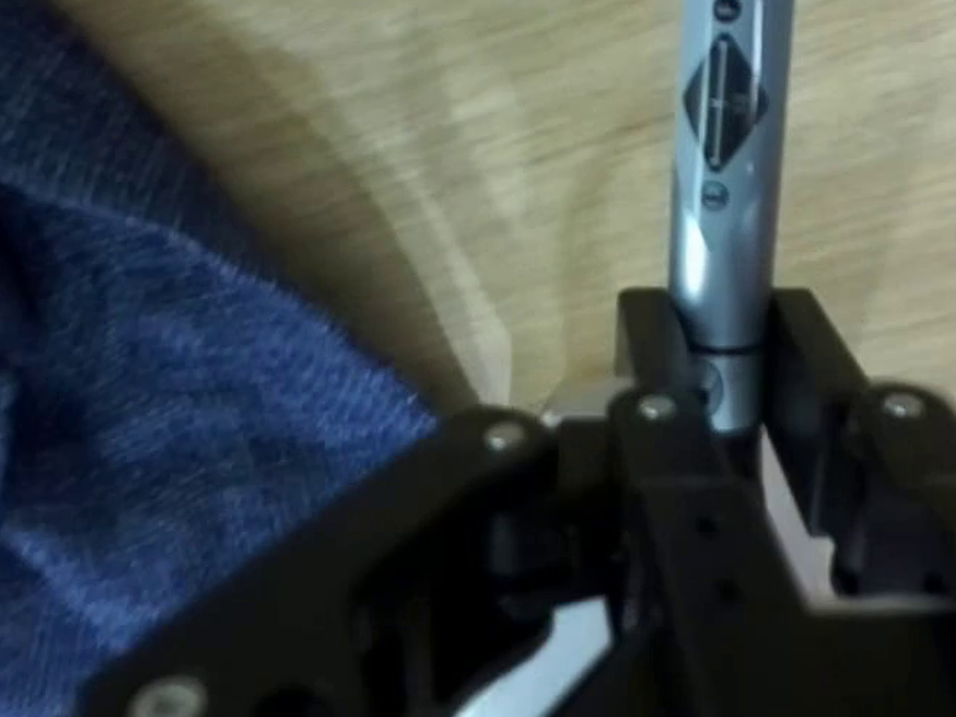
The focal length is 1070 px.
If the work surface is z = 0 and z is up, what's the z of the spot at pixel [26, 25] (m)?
Its height is 0.018 m.
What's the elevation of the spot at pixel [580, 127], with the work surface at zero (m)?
It's 0.000 m up.
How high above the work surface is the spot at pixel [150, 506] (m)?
It's 0.028 m up.
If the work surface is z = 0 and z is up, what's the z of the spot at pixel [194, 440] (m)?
It's 0.017 m up.
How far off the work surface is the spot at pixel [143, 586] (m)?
Its height is 0.041 m.
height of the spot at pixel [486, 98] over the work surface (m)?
It's 0.000 m up.
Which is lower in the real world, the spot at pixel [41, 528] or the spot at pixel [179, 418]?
It's the spot at pixel [179, 418].
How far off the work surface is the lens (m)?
It's 0.247 m up.
